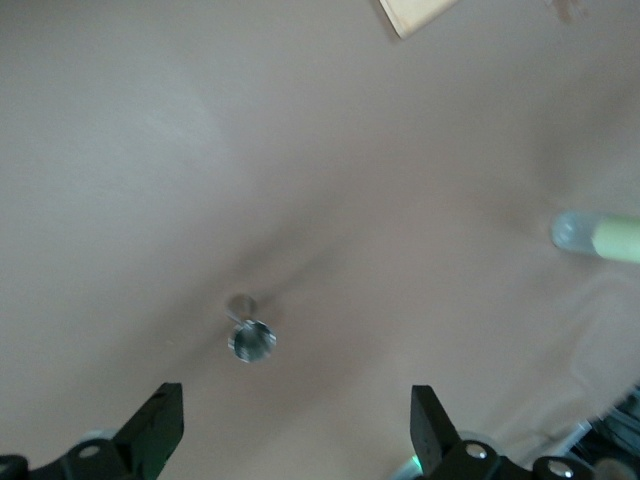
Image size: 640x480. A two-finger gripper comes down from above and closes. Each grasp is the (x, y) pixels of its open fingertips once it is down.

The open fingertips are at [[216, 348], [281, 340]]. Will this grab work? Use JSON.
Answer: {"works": true}

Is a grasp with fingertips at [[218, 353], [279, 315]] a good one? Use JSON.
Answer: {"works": true}

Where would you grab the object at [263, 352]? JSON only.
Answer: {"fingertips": [[223, 345], [275, 322]]}

